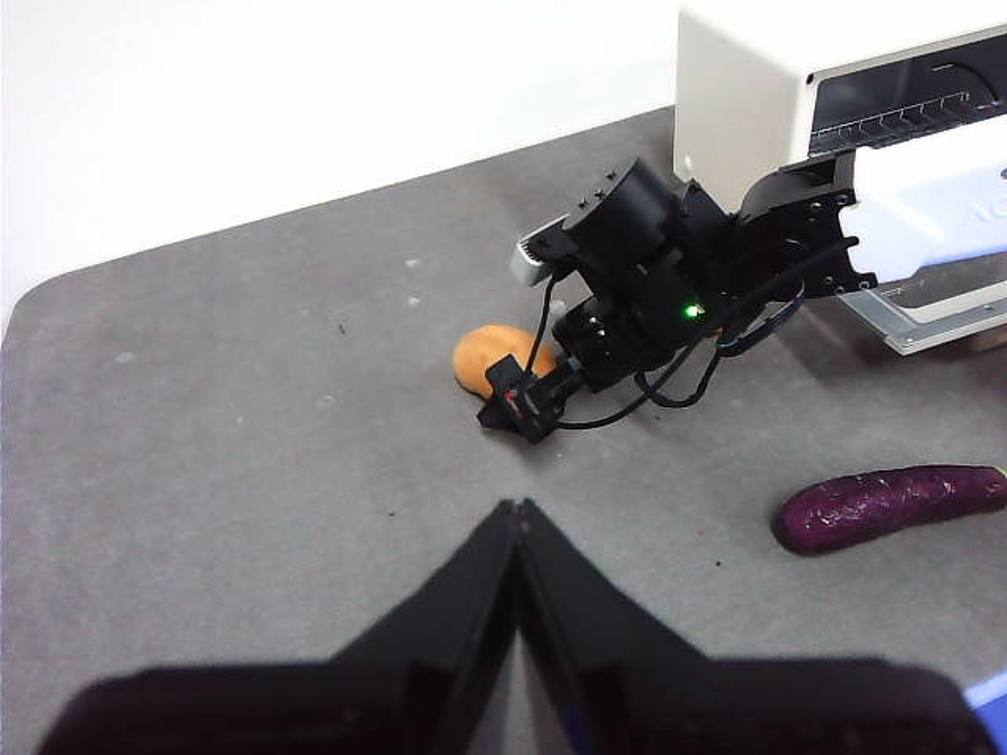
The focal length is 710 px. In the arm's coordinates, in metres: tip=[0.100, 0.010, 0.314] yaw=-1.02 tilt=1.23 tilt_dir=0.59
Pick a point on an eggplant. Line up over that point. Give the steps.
Eggplant: at (841, 511)
Where the gripper would land: below the image
Offset right in the image ≈ 0.166 m
Offset up in the image ≈ 0.205 m
Image right, in the arm's axes = (cos(yaw), sin(yaw)) = (cos(-1.02), sin(-1.02)) = (0.523, -0.852)
Image up, in the arm's axes = (-sin(yaw), cos(yaw)) = (0.852, 0.523)
Move = offset right × image right + offset up × image up = 0.166 × (0.523, -0.852) + 0.205 × (0.852, 0.523) = (0.261, -0.034) m
New position = tip + move = (0.100, 0.010) + (0.261, -0.034) = (0.361, -0.024) m
Distance to move = √(0.261² + (-0.034)²) = 0.263 m
Lined up to begin with (within 0.02 m)? 0.263 ≥ 0.02, so no
